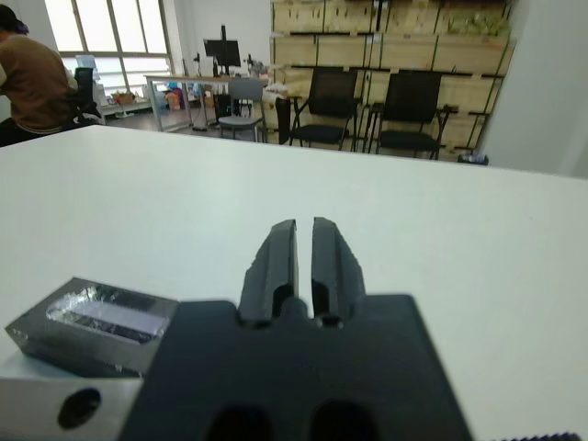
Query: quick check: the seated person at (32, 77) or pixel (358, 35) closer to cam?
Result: seated person at (32, 77)
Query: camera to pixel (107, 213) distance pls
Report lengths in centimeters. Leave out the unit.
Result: 35.8
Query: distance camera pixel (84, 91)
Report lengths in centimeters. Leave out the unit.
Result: 223.4
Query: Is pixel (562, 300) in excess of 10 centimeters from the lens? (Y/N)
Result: Y
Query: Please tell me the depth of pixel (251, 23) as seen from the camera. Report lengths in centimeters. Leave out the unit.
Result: 353.0
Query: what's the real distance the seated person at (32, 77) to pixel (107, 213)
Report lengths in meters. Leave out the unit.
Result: 2.136
